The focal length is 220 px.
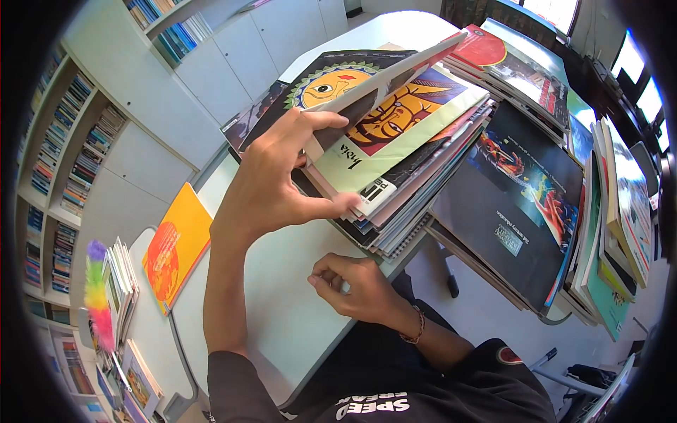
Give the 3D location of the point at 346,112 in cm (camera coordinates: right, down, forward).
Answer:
(0.2, -10.1, 20.8)

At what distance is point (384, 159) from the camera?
23.3 centimetres

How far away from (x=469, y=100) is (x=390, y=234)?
0.223 metres

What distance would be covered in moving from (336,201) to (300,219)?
0.124ft

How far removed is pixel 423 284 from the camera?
992mm

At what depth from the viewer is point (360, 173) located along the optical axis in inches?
9.22

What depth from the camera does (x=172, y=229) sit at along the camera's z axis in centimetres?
41.6

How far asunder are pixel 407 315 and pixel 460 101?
1.032 ft

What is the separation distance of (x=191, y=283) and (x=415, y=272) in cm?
93.2

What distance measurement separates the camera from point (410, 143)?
0.232 m

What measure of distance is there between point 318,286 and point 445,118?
0.279m

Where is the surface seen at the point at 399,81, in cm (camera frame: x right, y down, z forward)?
(6.4, -15.0, 21.5)

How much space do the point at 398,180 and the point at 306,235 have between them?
22.4 centimetres

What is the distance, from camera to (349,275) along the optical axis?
0.847 feet

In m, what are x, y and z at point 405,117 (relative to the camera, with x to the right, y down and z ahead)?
(0.079, -0.120, 0.257)

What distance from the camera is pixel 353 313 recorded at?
26.0 cm

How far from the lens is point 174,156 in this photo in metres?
1.112

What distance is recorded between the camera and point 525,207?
0.236 m
